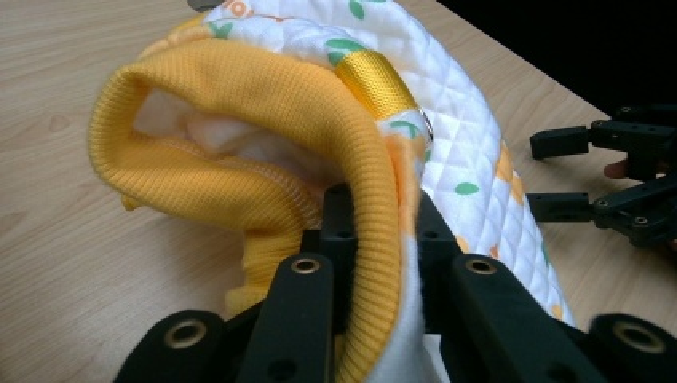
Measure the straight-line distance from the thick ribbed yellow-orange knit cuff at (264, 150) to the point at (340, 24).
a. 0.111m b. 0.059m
b
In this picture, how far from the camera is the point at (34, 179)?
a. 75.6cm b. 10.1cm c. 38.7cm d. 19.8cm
d
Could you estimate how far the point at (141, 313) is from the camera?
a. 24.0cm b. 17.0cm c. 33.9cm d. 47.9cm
b
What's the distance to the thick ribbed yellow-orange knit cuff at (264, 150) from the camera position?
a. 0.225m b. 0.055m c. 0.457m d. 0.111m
d
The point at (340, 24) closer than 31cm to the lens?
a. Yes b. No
a
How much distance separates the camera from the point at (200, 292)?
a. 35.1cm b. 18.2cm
b
